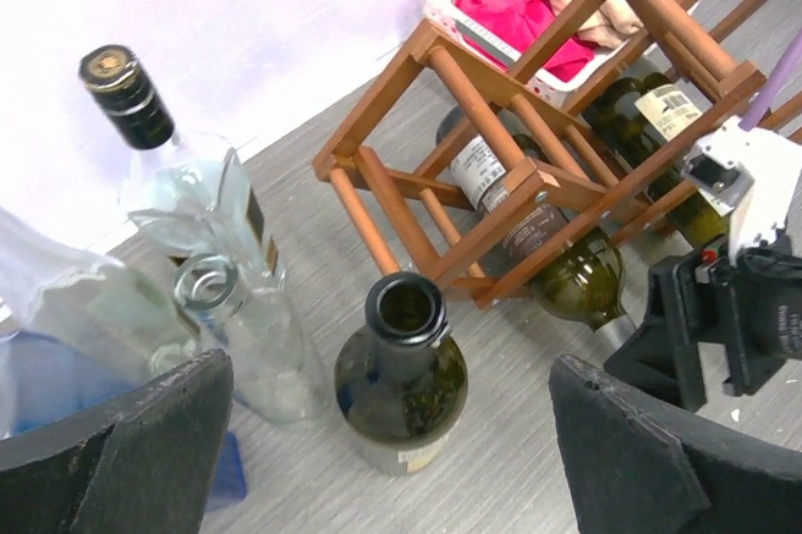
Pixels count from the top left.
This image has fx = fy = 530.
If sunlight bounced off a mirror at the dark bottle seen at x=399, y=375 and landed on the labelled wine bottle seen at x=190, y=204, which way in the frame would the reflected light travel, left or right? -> Left
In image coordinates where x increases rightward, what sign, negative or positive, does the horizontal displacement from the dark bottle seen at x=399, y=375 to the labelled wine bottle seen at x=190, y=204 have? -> Negative
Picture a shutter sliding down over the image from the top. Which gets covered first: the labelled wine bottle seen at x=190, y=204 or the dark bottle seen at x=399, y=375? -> The labelled wine bottle
